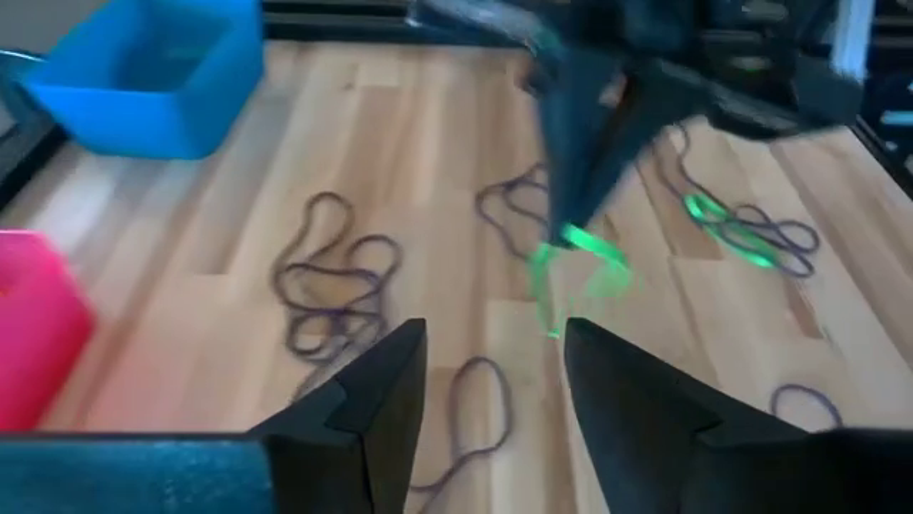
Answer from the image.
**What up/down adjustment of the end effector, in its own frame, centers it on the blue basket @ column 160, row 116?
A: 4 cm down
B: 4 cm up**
B

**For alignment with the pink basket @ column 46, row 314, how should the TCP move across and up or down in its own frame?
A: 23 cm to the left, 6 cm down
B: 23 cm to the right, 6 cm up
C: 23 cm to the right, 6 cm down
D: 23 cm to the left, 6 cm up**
A

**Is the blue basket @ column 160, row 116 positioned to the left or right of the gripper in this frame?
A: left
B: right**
A

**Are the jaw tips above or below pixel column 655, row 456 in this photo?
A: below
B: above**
B

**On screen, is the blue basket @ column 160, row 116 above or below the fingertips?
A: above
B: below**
A

